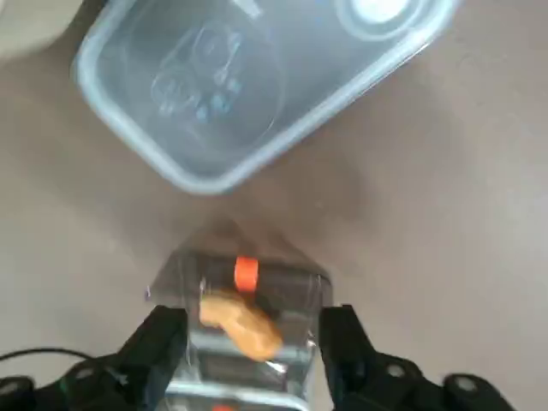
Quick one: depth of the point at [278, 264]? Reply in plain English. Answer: The range from the camera to the point at [278, 264] is 25.4 cm.
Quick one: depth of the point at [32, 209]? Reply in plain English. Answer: The range from the camera to the point at [32, 209] is 25.4 cm.
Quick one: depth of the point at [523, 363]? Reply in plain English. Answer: The range from the camera to the point at [523, 363] is 28.5 cm.
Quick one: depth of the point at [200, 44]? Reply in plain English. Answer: The range from the camera to the point at [200, 44] is 17.2 cm.
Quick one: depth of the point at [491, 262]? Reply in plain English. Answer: The range from the camera to the point at [491, 262] is 22.9 cm.
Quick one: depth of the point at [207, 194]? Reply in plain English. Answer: The range from the camera to the point at [207, 194] is 22.6 cm.
